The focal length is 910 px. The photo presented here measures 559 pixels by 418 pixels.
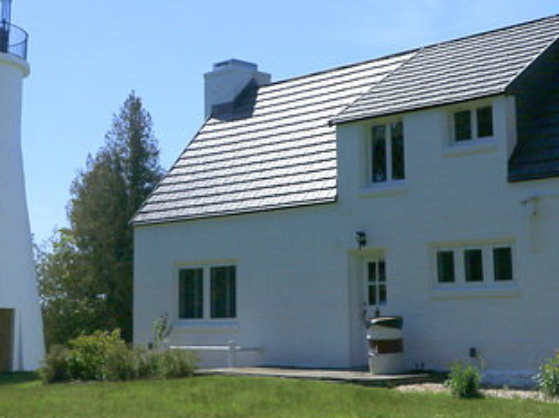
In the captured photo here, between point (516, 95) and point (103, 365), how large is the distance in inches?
420

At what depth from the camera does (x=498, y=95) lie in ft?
57.2

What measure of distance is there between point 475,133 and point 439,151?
81cm

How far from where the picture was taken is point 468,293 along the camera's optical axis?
17.8m

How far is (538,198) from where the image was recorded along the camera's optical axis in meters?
16.8

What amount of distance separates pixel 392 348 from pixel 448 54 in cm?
712

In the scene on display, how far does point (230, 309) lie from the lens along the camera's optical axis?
2305 cm

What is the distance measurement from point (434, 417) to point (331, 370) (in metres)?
7.06

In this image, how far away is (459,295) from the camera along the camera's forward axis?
17.9 metres

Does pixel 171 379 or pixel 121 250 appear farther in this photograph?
pixel 121 250

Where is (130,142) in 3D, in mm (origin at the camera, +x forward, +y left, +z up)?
(39805, 6574, 2932)

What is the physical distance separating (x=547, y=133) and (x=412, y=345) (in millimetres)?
4983

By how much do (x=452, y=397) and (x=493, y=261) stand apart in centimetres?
366

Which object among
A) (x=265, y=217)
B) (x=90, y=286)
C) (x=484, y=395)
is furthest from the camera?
(x=90, y=286)

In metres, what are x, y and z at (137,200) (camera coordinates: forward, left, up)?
(39.32, 6.16, 0.40)

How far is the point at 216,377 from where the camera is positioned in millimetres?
18462

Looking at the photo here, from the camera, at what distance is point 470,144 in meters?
18.1

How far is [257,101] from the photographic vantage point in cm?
2660

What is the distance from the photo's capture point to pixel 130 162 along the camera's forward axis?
39.6 metres

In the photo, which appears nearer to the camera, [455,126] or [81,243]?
[455,126]

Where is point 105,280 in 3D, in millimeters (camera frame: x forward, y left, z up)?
(37330, 7148, -2931)

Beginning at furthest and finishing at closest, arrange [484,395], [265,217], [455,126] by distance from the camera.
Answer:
[265,217] → [455,126] → [484,395]

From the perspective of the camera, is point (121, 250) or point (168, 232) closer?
point (168, 232)
